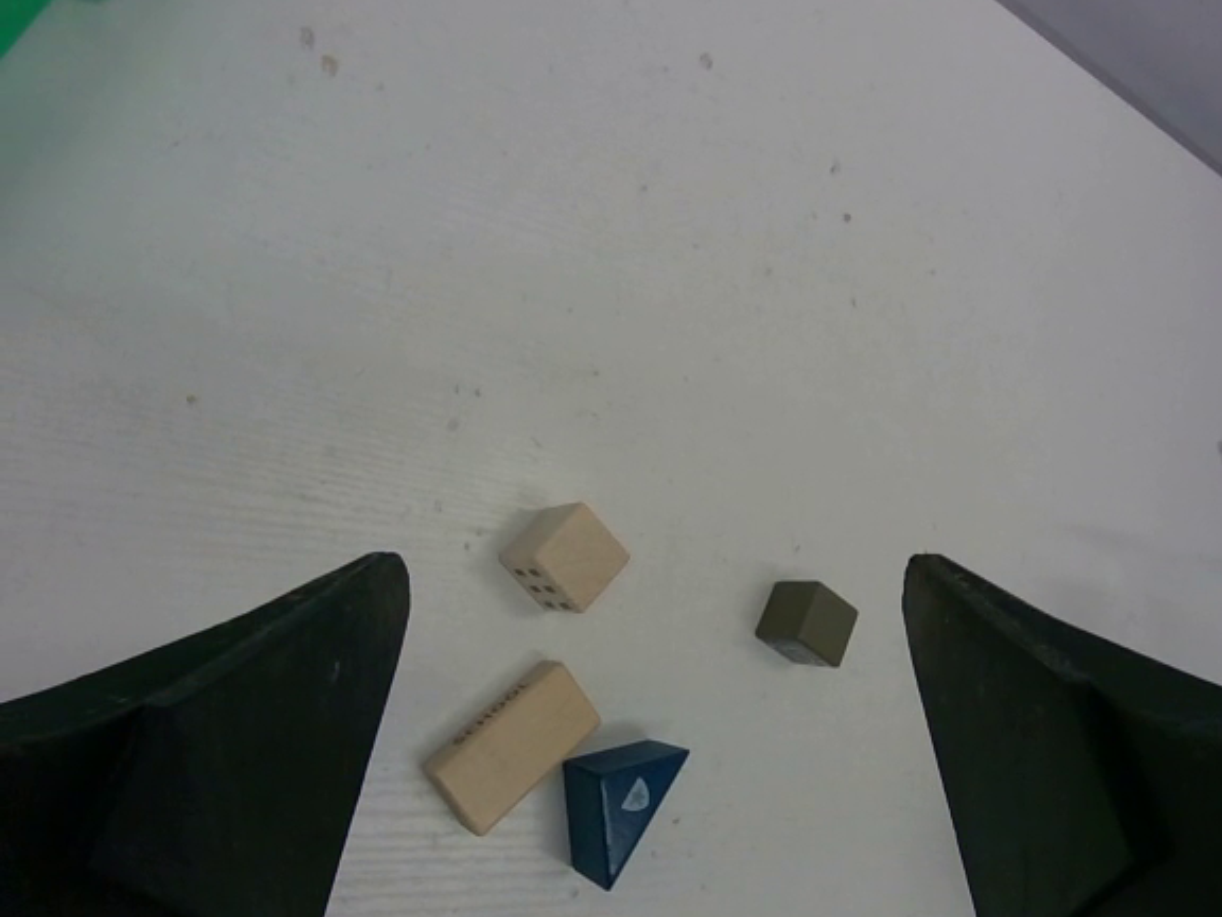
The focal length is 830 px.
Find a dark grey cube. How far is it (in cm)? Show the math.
Location: (809, 618)
Edges: (766, 605), (846, 638)
Size in pixels = √((846 − 766)² + (638 − 605)²) = 87 px
True size ≈ 3.9 cm
Depth = focal length × true size / size in pixels = 830 × 3.9 / 87 = 37.2 cm
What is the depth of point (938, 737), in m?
0.13
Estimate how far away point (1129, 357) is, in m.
0.60
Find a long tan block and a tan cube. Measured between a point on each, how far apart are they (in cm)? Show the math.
Long tan block: pixel (520, 739), depth ≈ 29.5 cm
Tan cube: pixel (563, 559), depth ≈ 29.7 cm
Difference across the image ≈ 6.6 cm
Depth difference = 29.7 − 29.5 = 0.2 cm
Total distance = √(difference across the image² + depth difference²) = √(6.6² + 0.2²) = 6.6 cm
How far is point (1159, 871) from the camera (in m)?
0.07
